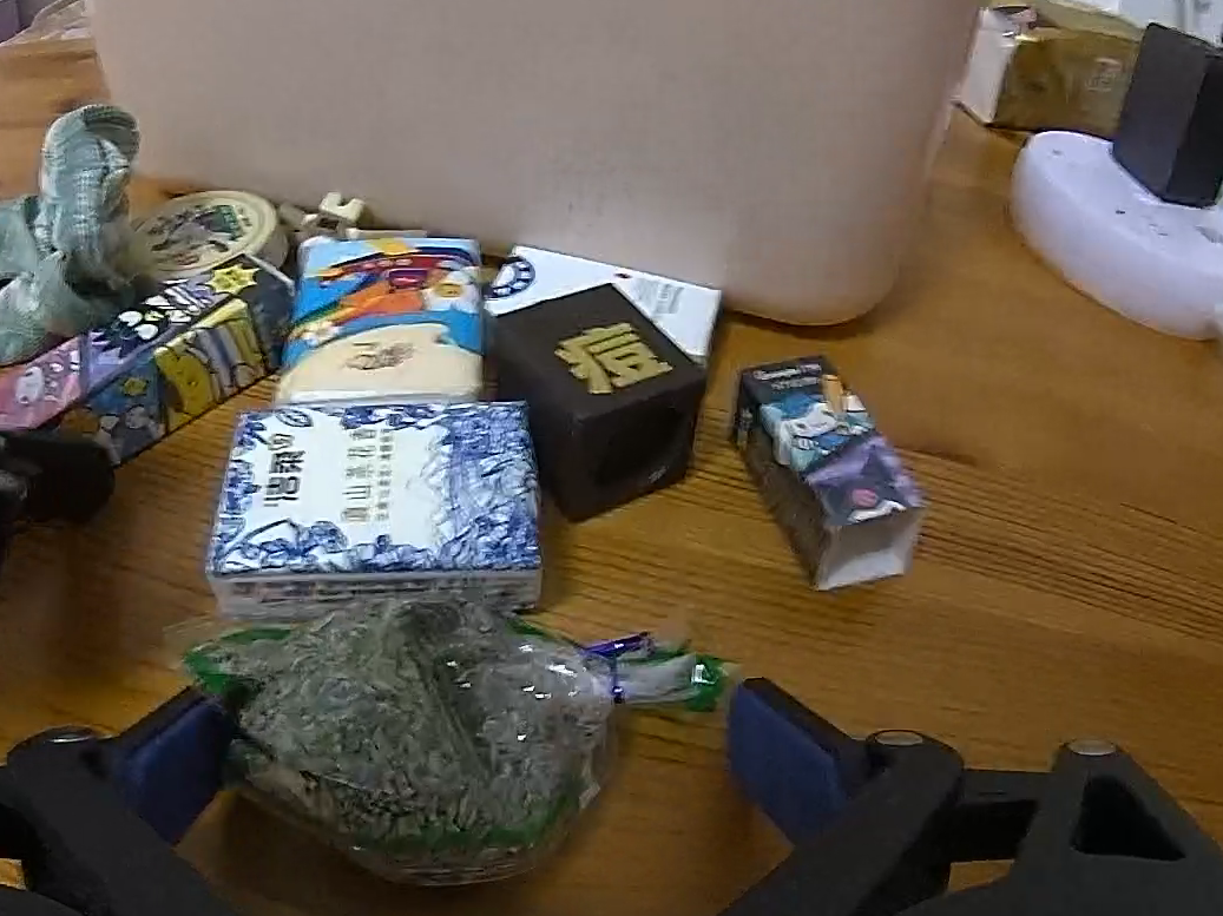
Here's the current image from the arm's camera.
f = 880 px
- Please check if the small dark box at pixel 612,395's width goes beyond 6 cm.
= No
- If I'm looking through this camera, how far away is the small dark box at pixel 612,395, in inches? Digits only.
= 7.0
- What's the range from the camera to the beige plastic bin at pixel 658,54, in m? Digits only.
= 0.189
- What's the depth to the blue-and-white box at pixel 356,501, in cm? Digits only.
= 17.0
